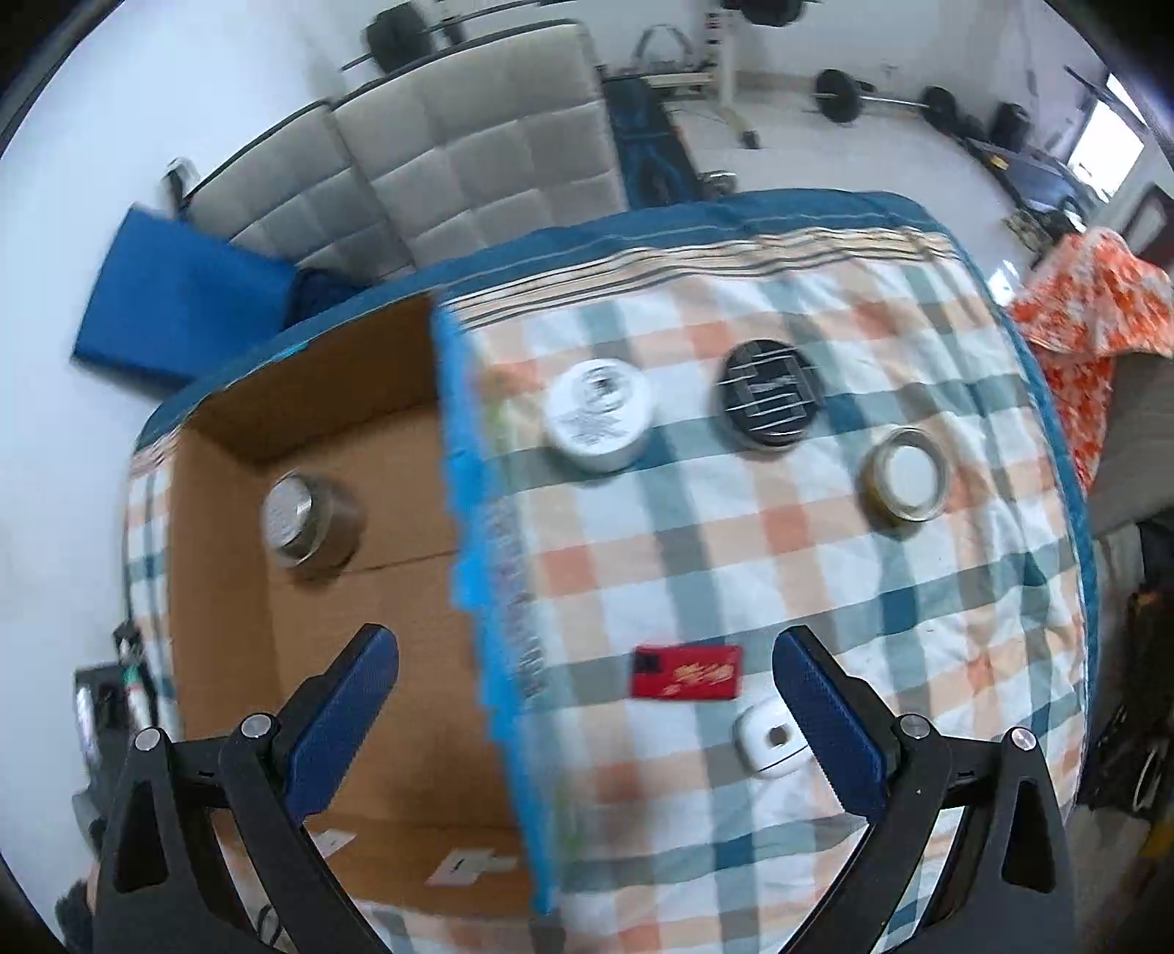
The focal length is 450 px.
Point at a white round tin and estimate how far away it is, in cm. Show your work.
Location: (600, 425)
Edge pixels: (598, 358), (598, 474)
Apparent size = 474 - 358 = 116 px
Real size: about 7.7 cm
Depth = focal length * real size / apparent size = 450 * 7.7 / 116 = 29.9 cm
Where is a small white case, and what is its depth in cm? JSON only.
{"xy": [770, 742], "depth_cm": 24.1}
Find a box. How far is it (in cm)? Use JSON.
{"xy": [352, 601], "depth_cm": 31.0}
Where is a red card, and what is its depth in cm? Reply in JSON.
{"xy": [686, 672], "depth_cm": 26.6}
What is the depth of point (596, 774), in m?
0.26
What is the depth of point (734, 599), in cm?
27.4
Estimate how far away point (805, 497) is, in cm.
28.0
